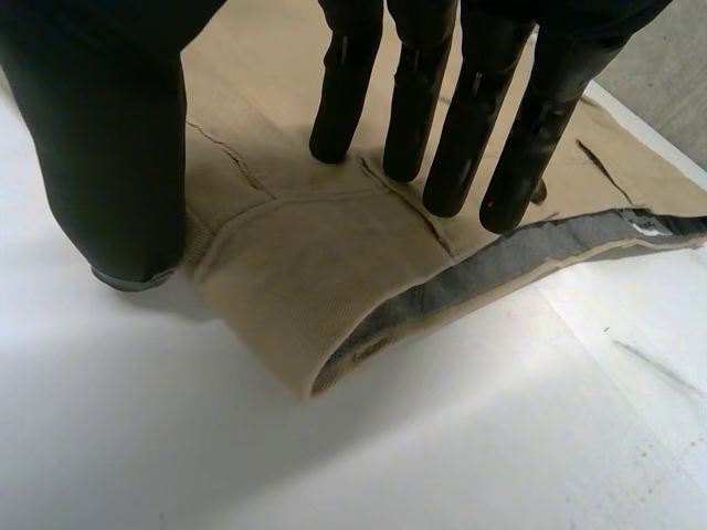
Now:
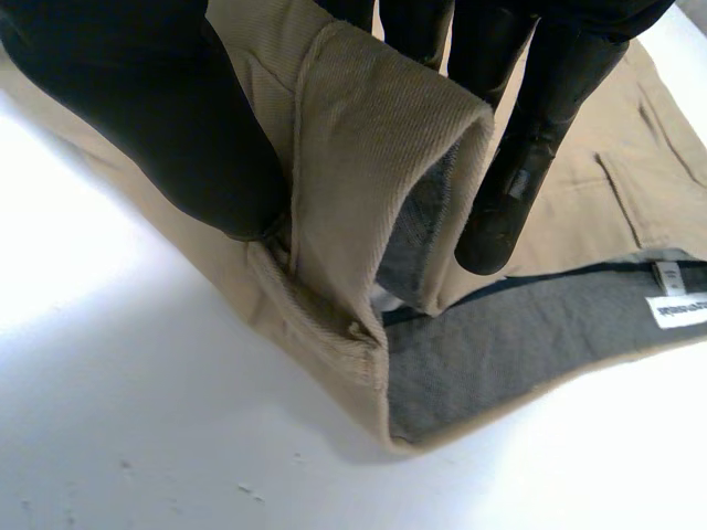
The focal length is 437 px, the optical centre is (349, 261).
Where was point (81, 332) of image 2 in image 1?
out of view
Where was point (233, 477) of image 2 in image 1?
out of view
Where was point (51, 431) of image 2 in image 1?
out of view
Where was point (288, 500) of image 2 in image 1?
out of view
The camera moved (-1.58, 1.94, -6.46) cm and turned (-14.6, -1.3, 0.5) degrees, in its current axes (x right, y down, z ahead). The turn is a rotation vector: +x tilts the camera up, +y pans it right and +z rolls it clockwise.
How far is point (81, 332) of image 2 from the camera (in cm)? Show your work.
In image 1: out of view, so can't triangulate
Estimated depth ≈ 12.9 cm
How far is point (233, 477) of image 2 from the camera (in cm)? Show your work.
In image 1: out of view, so can't triangulate
Estimated depth ≈ 12.6 cm
